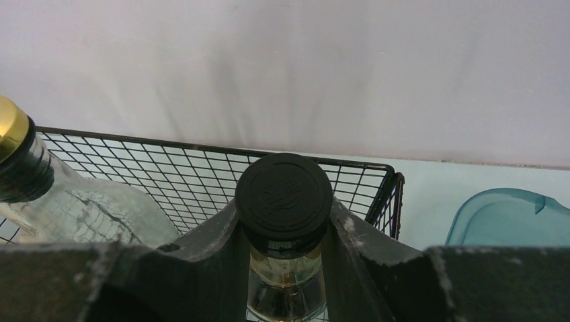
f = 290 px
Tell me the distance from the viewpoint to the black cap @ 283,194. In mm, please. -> 99 millimeters
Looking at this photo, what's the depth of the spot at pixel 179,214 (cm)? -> 39.0 centimeters
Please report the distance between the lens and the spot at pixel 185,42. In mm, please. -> 324 millimeters
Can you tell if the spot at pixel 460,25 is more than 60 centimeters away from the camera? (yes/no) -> no
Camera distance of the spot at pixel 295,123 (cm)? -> 41.5 centimeters
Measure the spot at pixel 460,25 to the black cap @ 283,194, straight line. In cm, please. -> 29.0 centimeters
